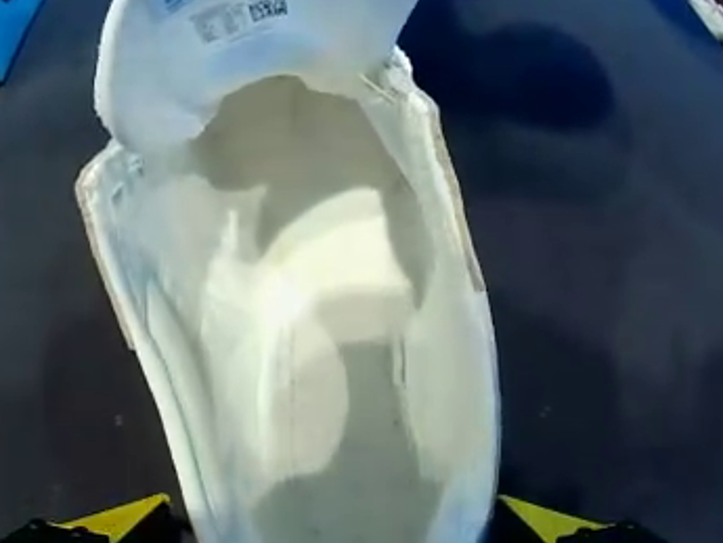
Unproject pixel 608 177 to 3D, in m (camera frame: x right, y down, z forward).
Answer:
(0.138, -0.057, 0.218)

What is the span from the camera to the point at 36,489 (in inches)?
6.44

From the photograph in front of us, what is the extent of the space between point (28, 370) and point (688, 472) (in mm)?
354

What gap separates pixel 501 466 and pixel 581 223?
126 millimetres

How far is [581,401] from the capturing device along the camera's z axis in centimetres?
17.9

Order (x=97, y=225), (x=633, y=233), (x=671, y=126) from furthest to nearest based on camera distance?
(x=671, y=126), (x=633, y=233), (x=97, y=225)

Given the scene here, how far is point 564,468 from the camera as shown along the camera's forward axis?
16.9 cm

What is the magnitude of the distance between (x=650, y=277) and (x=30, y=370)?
1.094 ft

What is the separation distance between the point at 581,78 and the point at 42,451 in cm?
38.2

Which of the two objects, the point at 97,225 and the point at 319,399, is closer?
the point at 97,225

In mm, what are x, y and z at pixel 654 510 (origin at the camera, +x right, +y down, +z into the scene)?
(148, 110, 159)

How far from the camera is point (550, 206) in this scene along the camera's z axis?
0.21 meters

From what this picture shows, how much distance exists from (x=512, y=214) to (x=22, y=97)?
0.36 metres

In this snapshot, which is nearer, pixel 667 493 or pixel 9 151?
pixel 667 493

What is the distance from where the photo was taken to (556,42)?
25.5cm

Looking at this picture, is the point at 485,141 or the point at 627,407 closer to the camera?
the point at 627,407

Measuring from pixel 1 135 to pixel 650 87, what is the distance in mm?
472

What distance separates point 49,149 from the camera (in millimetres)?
233

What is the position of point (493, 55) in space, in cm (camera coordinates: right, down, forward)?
(8.3, -13.8, 24.7)

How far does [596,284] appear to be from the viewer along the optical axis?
198 mm

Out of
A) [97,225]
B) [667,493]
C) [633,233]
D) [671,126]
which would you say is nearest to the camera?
[97,225]

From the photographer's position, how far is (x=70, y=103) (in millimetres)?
246

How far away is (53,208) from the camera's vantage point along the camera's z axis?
0.712 ft
